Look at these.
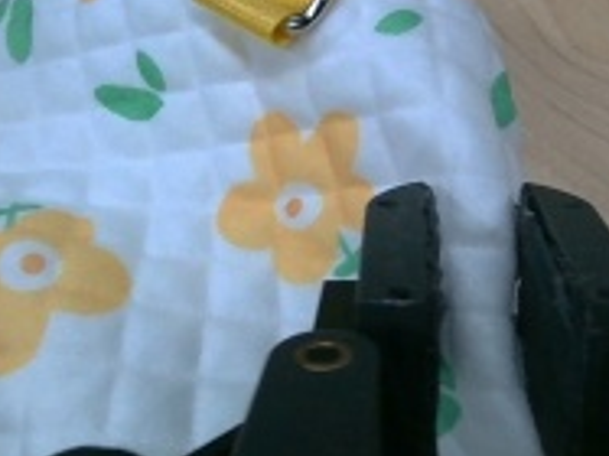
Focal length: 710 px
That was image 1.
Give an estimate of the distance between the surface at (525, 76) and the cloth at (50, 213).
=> 109 mm
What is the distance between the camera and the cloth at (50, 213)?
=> 114 mm
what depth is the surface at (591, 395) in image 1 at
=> 71 mm
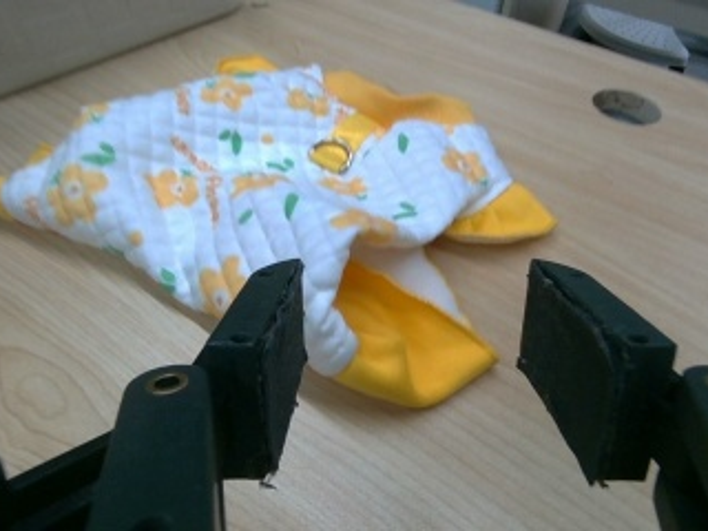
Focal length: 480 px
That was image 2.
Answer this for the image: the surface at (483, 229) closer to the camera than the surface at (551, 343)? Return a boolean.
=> false
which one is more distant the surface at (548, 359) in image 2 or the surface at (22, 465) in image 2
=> the surface at (22, 465) in image 2
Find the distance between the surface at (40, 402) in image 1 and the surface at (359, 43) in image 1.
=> 67 mm
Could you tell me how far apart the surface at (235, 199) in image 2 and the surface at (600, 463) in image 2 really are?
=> 174 mm
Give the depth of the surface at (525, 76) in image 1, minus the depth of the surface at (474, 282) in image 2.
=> -67 mm
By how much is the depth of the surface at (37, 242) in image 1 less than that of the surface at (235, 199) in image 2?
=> 100 mm
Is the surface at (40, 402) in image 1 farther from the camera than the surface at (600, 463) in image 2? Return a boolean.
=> true
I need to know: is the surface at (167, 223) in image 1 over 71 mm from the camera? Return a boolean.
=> true
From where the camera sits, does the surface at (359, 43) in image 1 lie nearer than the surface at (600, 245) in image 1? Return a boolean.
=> false
